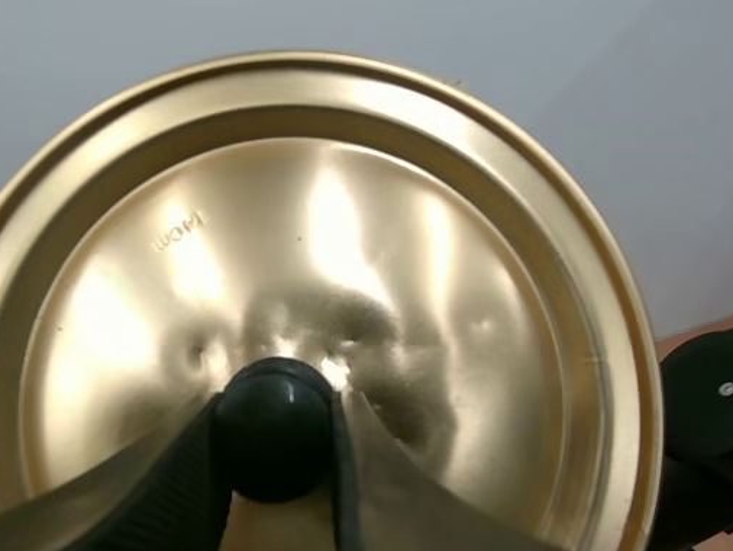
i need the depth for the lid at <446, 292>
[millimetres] Seen from the camera, the lid at <446, 292> lies at a depth of 145 mm.
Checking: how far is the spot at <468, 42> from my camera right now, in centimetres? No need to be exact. The range from the camera to the spot at <468, 42> is 41 cm.
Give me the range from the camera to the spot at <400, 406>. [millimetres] The spot at <400, 406> sits 142 mm from the camera.
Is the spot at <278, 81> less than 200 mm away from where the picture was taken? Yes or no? yes
